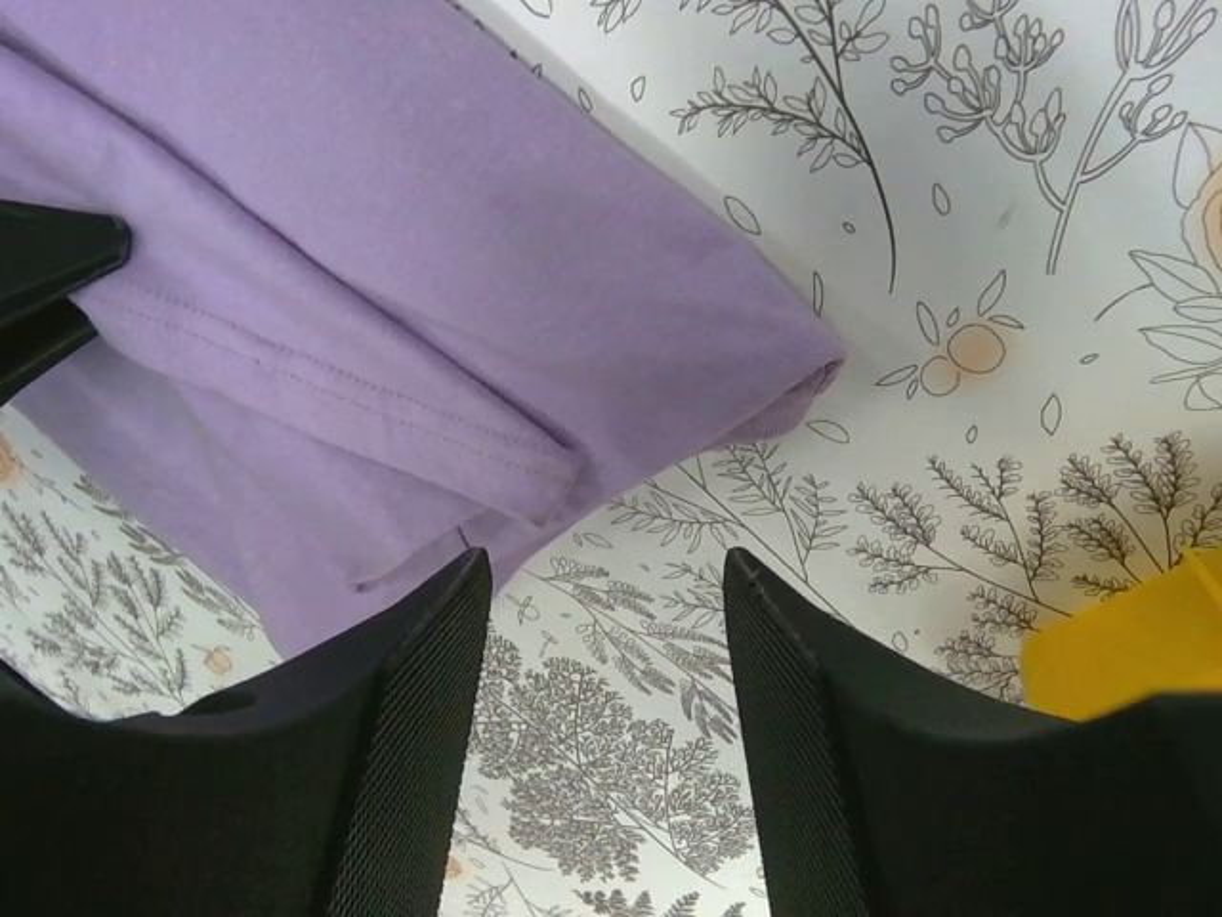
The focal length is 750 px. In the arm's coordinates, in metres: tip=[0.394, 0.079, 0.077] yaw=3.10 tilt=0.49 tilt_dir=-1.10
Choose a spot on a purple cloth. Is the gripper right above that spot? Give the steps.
Purple cloth: pixel (413, 319)
Where the gripper would land: (654, 464)
Gap right in the picture ≈ -0.060 m
Gap up in the picture ≈ 0.035 m
Picture right, in the arm's axes = (cos(yaw), sin(yaw)) = (cos(3.10), sin(3.10)) = (-0.999, 0.042)
Picture up, in the arm's axes = (-sin(yaw), cos(yaw)) = (-0.042, -0.999)
Move = gap right · picture right + gap up · picture up = -0.060 · (-0.999, 0.042) + 0.035 · (-0.042, -0.999) = (0.058, -0.037) m
Target = tip + move = (0.394, 0.079) + (0.058, -0.037) = (0.452, 0.042) m
Length of the move = √(0.058² + (-0.037)²) = 0.069 m
Lined up (within 0.02 m)? 0.069 ≥ 0.02, so no
